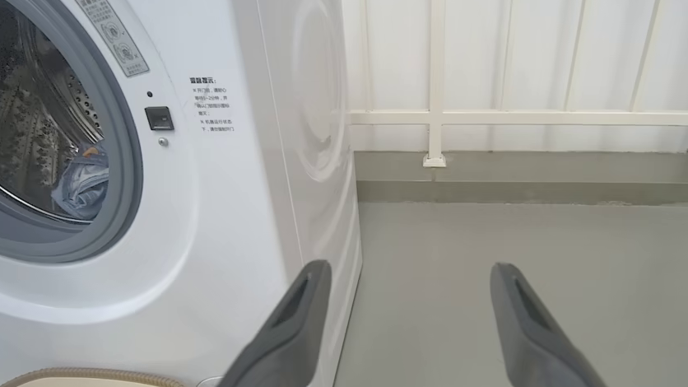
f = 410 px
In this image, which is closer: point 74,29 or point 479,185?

Weighing point 74,29 against point 479,185 for camera distance, the nearer is point 74,29.

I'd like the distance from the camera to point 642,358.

Looking through the camera, point 642,358 is about 58.4 cm away.

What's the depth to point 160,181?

Point 160,181 lies at roughly 41.0 cm from the camera.

